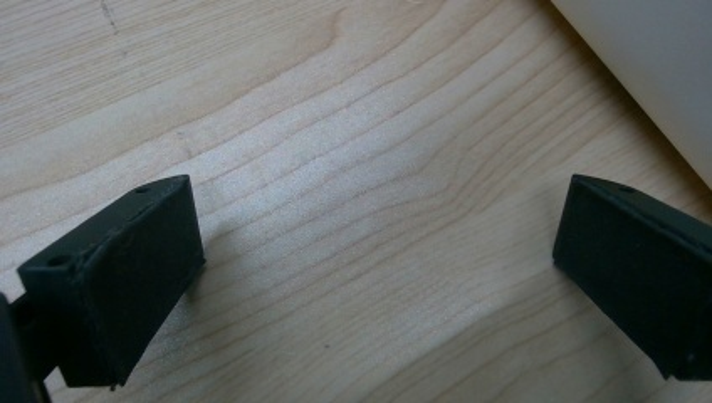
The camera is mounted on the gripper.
the depth at the surface at column 660, row 36?
Options: 5 centimetres | 9 centimetres
9 centimetres
Range to the surface at column 679, row 242?
Options: 6 centimetres | 13 centimetres
6 centimetres
Which object has the greater depth, the surface at column 316, row 375 or the surface at column 227, row 84?
Options: the surface at column 316, row 375 | the surface at column 227, row 84
the surface at column 227, row 84
Need depth of the surface at column 371, row 125 from the camera.
Options: 11 centimetres | 6 centimetres | 21 centimetres | 3 centimetres
11 centimetres
